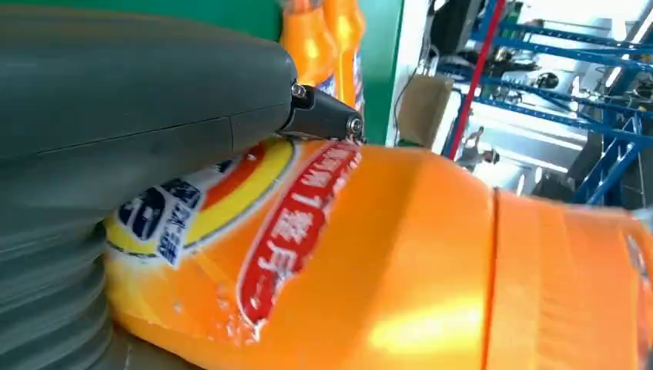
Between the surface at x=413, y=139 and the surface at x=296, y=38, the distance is 29.5 in.
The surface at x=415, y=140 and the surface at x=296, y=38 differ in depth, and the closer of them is the surface at x=296, y=38.
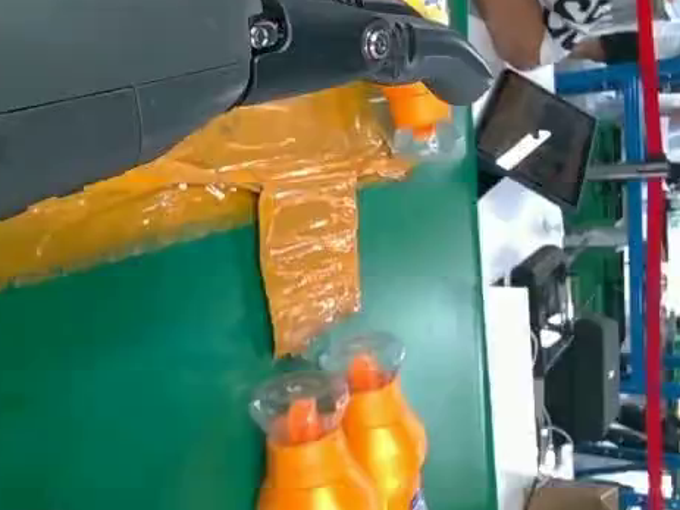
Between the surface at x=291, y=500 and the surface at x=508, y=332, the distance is 19.3 in.
